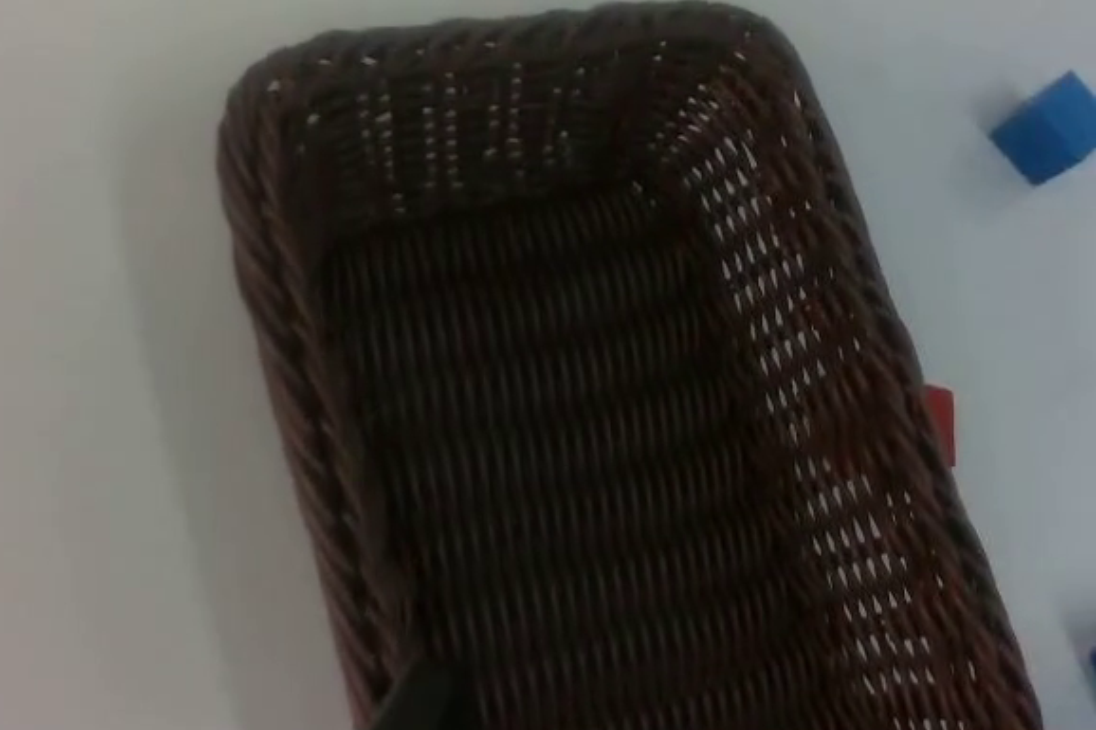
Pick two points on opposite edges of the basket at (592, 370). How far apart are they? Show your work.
Real size ~ 18.2 cm
Edge pixels: (313, 539), (920, 379)
Size in the image = sqrt((920 - 313)**2 + (539 - 379)**2) = 628 px
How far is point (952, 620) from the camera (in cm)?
33.6
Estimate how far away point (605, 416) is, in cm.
38.5
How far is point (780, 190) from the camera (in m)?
0.364
